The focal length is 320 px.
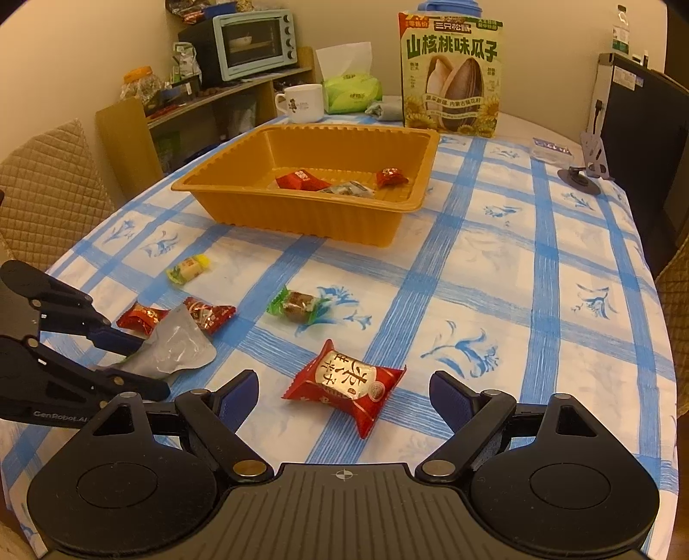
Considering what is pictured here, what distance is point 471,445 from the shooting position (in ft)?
0.21

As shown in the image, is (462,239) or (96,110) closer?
(462,239)

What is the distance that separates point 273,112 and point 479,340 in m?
1.31

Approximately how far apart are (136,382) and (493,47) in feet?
2.27

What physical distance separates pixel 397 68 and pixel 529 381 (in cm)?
135.7

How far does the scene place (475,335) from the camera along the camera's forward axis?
235 mm

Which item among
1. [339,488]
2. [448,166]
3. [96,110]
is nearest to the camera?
[339,488]

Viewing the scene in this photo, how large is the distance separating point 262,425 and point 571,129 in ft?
4.44

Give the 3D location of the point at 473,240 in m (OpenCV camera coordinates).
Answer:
(0.135, -0.060, 0.315)

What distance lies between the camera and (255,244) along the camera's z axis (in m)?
0.33

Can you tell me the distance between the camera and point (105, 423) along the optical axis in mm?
64

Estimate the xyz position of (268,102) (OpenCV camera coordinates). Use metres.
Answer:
(-0.315, -0.822, 1.151)

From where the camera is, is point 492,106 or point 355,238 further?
point 492,106

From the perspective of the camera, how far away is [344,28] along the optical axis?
104.2 cm

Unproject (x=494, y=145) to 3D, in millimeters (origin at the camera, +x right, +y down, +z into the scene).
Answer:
(288, -291, 517)

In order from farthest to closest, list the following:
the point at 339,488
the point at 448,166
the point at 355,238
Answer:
1. the point at 448,166
2. the point at 355,238
3. the point at 339,488

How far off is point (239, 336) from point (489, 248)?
25.5 centimetres

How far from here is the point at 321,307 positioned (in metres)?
0.26

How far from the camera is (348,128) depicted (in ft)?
1.32

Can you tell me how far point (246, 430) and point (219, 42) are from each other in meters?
1.32

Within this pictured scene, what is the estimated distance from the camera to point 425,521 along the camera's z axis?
0.140 ft

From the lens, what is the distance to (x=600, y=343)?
0.705 ft
